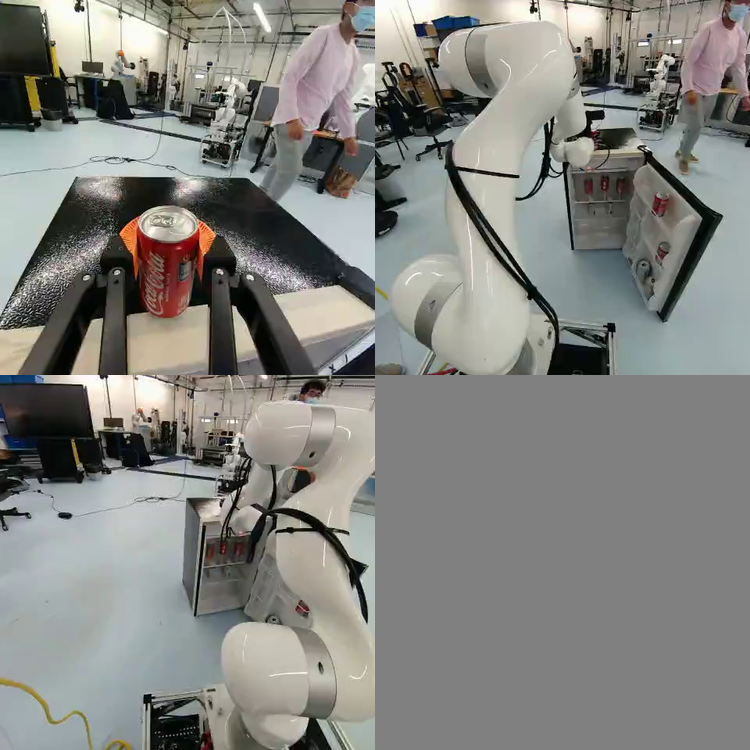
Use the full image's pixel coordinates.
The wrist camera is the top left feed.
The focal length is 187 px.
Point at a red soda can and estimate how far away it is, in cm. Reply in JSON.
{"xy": [169, 265], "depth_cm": 16.2}
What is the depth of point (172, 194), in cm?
45.4
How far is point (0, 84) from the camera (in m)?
2.973
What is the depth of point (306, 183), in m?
2.759
